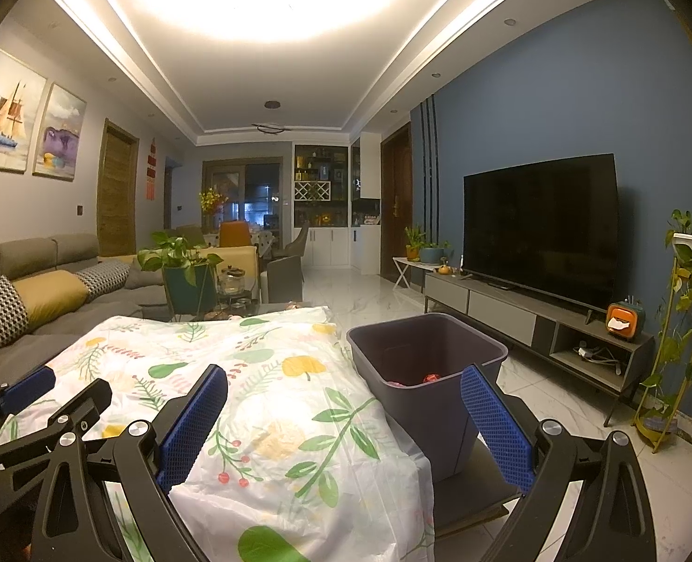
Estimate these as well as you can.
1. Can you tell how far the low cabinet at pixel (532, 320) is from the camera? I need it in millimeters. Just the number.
1325
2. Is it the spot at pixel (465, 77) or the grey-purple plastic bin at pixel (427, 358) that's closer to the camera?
grey-purple plastic bin at pixel (427, 358)
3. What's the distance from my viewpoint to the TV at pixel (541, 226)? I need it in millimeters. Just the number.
1497
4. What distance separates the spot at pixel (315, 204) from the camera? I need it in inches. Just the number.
199.3
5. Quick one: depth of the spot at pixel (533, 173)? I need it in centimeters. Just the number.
149.3
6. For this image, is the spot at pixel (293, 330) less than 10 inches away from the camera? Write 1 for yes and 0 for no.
0
